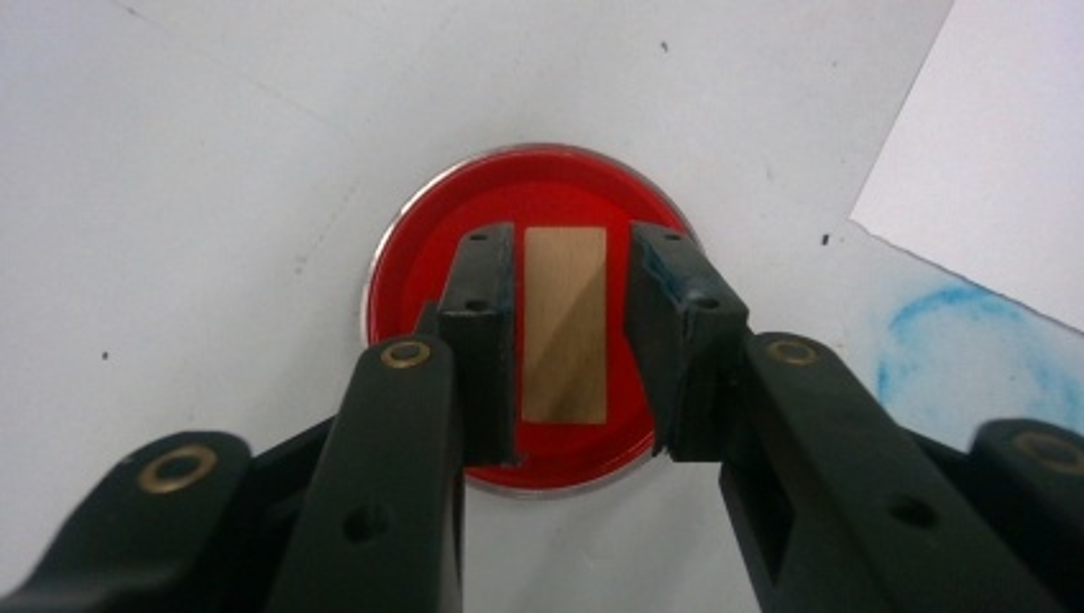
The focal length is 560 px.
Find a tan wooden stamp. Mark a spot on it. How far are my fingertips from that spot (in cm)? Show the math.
Where the fingertips would meet: at (567, 282), depth ≈ 10.8 cm
Tan wooden stamp: at (566, 328), depth ≈ 9.7 cm
Forward = object depth - fingertip depth = 9.7 - 10.8 = -1.1 cm
Right of the fingertips ≈ -0.1 cm
Down from the fingertips ≈ 0.8 cm
Total distance = √(forward² + right² + down²) = √((-1.1)² + (-0.1)² + 0.8²) = 1.4 cm
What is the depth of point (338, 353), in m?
0.139
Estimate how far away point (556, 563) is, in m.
0.131
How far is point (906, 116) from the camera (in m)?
0.138
